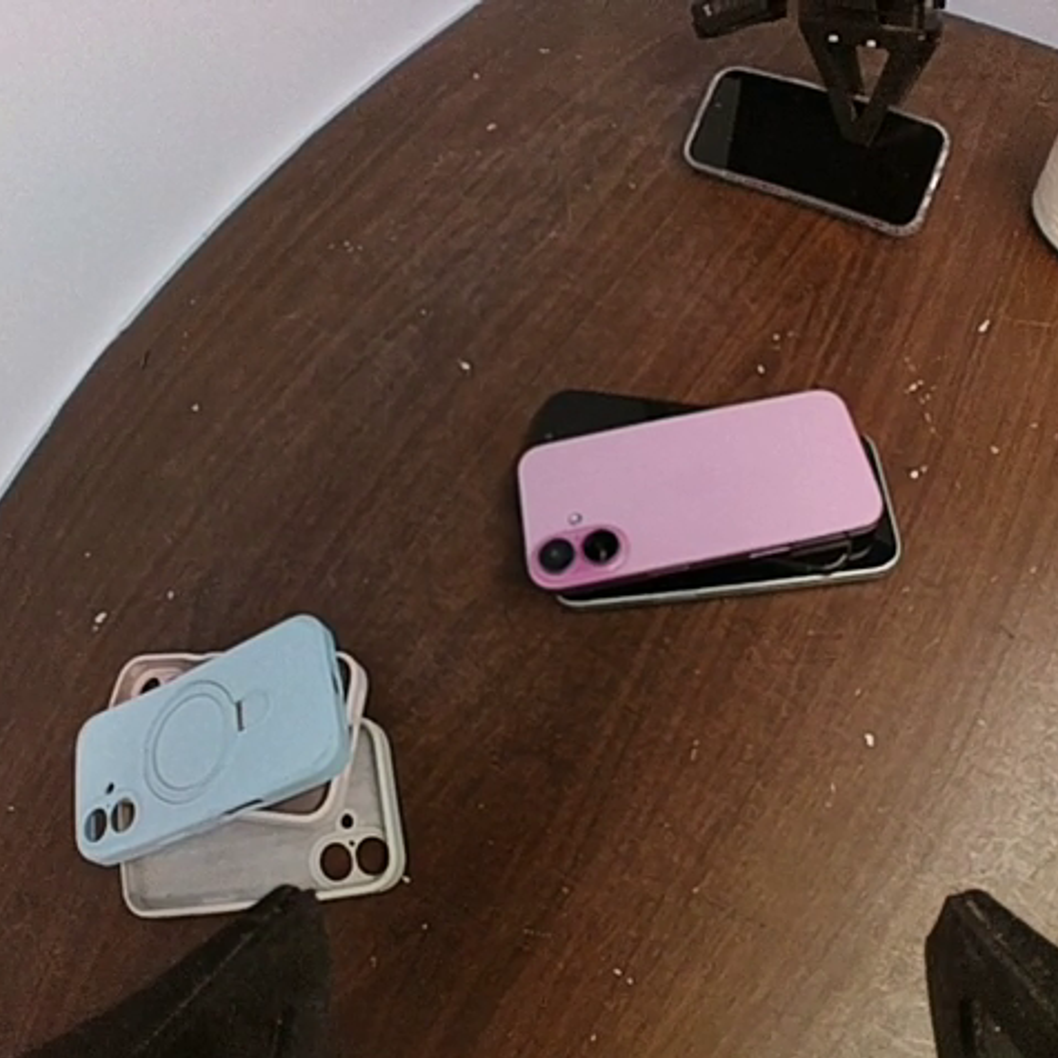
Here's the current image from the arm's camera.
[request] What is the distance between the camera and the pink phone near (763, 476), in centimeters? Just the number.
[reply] 30.1
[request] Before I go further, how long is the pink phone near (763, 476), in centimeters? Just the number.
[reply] 14.4
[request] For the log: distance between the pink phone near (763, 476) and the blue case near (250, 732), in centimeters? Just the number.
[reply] 23.4
